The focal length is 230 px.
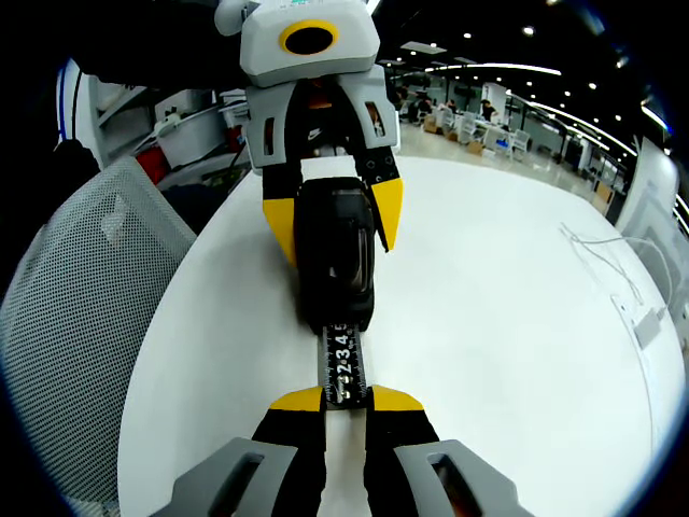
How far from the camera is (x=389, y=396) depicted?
9.0 cm

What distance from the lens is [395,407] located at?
8.1 cm

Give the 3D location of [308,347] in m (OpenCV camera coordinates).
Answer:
(-0.026, 0.050, 0.150)

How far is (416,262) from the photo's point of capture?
20.5cm

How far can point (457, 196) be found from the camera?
1.020 ft

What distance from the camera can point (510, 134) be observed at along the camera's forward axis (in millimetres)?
2739

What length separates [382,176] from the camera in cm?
13.1

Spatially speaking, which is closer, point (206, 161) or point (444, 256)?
point (444, 256)

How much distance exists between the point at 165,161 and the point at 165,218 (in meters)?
1.14

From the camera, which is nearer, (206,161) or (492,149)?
(206,161)

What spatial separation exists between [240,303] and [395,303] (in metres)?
0.13

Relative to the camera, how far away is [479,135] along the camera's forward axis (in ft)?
9.61

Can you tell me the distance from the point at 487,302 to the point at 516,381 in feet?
0.24

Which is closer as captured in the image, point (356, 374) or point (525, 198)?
point (356, 374)

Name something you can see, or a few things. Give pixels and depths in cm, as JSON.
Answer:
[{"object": "blade", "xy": [342, 367], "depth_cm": 12.3}, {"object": "case", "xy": [334, 253], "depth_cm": 12.2}]

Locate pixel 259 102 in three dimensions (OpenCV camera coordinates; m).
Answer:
(-0.056, -0.111, 0.109)

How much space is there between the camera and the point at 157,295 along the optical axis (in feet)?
0.67

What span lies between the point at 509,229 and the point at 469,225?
0.07m
